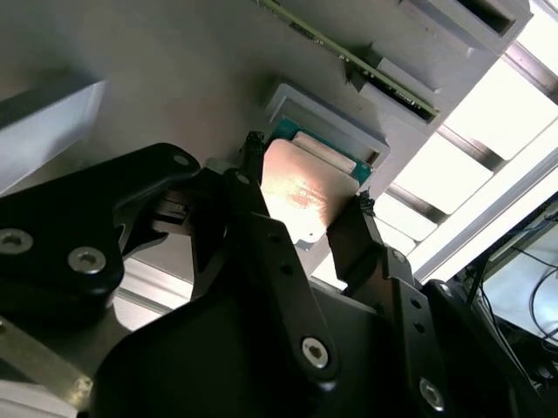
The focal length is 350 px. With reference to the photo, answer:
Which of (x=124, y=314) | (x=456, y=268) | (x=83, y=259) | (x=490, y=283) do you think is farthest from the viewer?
(x=490, y=283)

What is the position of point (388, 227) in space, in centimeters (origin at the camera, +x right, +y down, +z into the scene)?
(6.4, 1.2, 20.1)

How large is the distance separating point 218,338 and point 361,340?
0.110 feet

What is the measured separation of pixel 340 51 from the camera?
0.123 metres

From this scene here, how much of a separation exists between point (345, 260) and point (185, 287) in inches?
5.28

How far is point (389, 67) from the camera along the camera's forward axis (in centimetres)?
12.5

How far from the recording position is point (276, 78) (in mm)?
150

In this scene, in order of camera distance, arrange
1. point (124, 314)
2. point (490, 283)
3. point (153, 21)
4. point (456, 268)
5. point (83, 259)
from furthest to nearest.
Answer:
point (490, 283) > point (124, 314) > point (456, 268) > point (153, 21) > point (83, 259)

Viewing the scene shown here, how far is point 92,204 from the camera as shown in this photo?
7.6cm

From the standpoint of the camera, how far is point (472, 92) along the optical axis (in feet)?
0.515

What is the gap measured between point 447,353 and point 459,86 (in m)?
0.113

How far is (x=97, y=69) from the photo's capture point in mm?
151

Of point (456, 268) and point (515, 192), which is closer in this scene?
point (515, 192)

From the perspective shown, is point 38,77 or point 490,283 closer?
point 38,77

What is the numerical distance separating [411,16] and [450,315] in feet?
0.369

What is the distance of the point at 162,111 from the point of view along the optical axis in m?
0.160

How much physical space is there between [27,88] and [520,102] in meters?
0.228

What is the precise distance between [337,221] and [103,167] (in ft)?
0.318

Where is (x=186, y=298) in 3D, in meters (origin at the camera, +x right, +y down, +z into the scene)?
(-0.063, 0.063, 0.237)

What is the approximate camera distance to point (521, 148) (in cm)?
17.2

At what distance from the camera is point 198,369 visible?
0.059 meters

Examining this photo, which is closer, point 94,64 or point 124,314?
point 94,64

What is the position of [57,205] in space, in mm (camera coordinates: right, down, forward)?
(-46, 0, 71)
